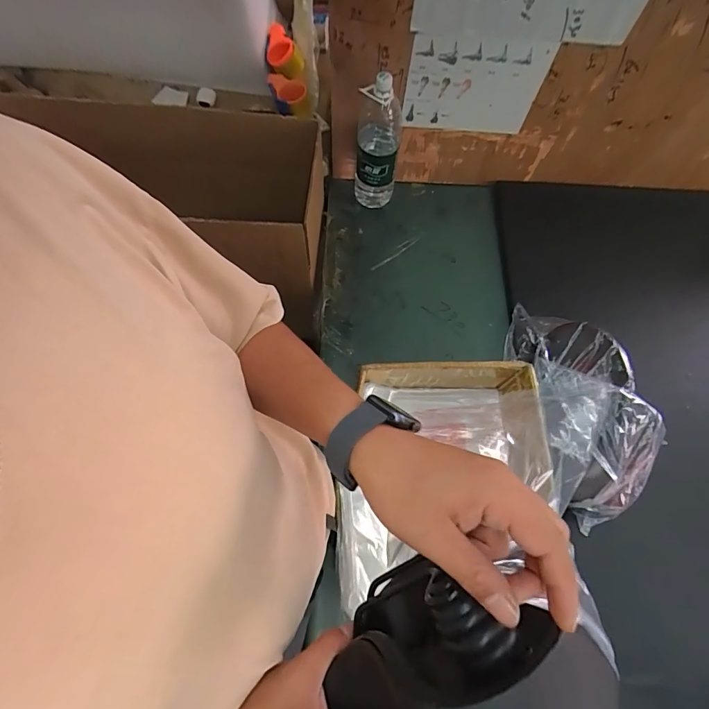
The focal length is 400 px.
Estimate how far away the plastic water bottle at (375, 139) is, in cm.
93.8
